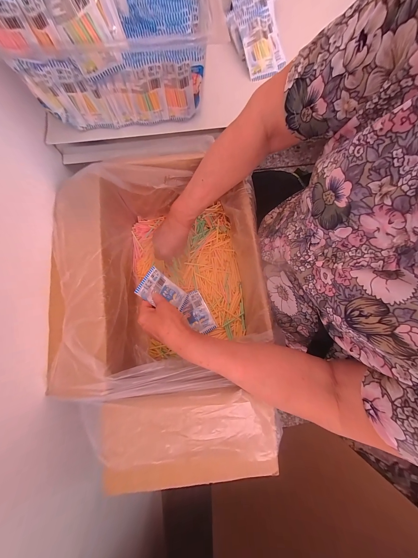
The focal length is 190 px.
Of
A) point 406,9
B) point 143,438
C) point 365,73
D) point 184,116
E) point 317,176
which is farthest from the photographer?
point 184,116

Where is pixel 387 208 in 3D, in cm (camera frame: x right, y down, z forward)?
(15.0, -5.9, 15.9)

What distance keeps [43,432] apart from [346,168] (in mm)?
654

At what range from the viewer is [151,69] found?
296mm

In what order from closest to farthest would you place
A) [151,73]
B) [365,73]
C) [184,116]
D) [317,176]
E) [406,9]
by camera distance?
[406,9] → [365,73] → [317,176] → [151,73] → [184,116]

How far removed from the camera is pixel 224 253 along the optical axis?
1.558ft

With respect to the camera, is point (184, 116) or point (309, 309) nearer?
point (309, 309)

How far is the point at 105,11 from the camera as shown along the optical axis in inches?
9.55

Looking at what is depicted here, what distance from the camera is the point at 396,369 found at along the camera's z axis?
0.541 feet

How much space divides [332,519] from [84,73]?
97.6 centimetres

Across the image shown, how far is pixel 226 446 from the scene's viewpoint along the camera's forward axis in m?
0.258

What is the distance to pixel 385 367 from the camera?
0.174m

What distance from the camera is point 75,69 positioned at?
0.285m

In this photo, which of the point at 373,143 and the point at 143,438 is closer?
the point at 373,143

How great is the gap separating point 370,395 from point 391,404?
17mm

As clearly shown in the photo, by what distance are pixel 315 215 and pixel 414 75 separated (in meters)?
0.115

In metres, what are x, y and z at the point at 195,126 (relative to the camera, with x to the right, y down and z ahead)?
(-0.026, -0.308, 0.383)

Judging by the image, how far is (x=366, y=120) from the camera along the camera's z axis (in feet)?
0.608

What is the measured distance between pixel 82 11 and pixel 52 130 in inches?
7.97

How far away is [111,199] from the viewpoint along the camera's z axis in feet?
1.220

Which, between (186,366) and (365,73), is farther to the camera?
(186,366)

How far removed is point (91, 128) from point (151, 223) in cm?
21.6

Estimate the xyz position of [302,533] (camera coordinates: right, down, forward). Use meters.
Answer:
(0.192, 0.521, 0.387)
